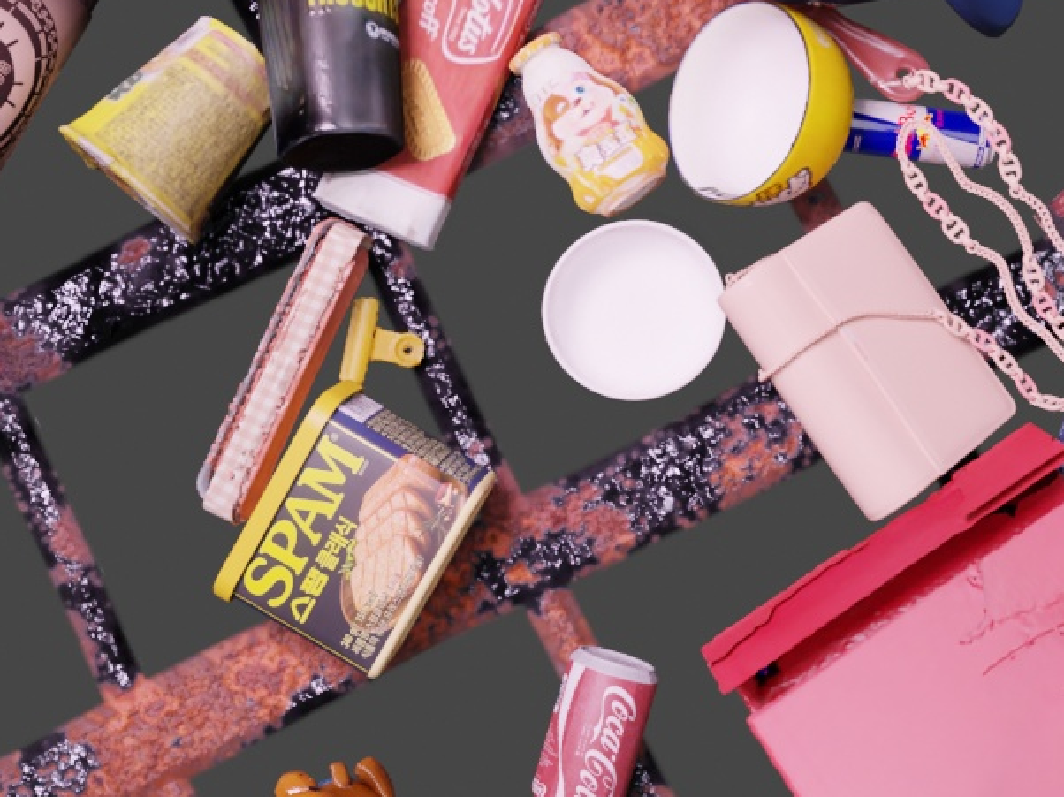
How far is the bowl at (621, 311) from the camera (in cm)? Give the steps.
Opposite edges: (540, 314), (725, 315)
Physical span ~ 10.8 cm
Span in the image = sqrt((725 - 540)**2 + (315 - 314)**2) = 185 px
Focal length ~ 1620 px
Distance = focal length * physical span / span in the image = 1620 * 10.8 / 185 = 94.6 cm
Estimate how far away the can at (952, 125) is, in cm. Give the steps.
Opposite edges: (847, 135), (991, 153)
Physical span ~ 8.6 cm
Span in the image = sqrt((991 - 847)**2 + (153 - 135)**2) = 145 px
Distance = focal length * physical span / span in the image = 1620 * 8.6 / 145 = 96.1 cm
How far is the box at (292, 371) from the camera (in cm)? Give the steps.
Opposite edges: (352, 224), (215, 516)
Physical span ~ 18.8 cm
Span in the image = sqrt((352 - 215)**2 + (516 - 224)**2) = 323 px
Distance = focal length * physical span / span in the image = 1620 * 18.8 / 323 = 94.3 cm
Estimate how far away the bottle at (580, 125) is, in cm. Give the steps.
Opposite edges: (528, 43), (641, 200)
Physical span ~ 11.4 cm
Span in the image = sqrt((641 - 528)**2 + (200 - 43)**2) = 193 px
Distance = focal length * physical span / span in the image = 1620 * 11.4 / 193 = 95.7 cm
